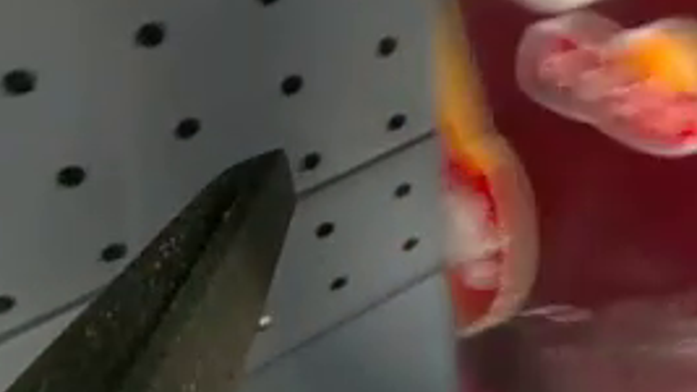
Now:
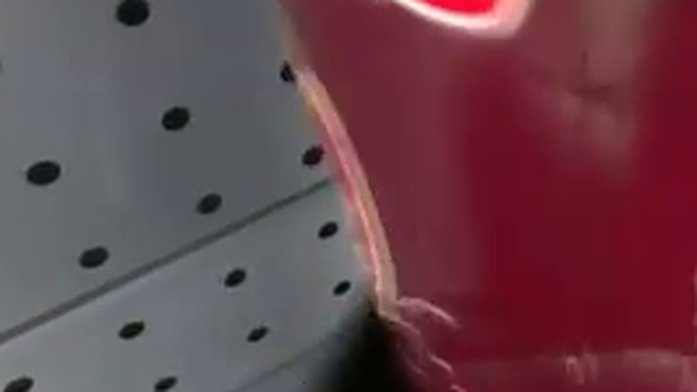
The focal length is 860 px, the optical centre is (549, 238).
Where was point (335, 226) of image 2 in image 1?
[410, 188]
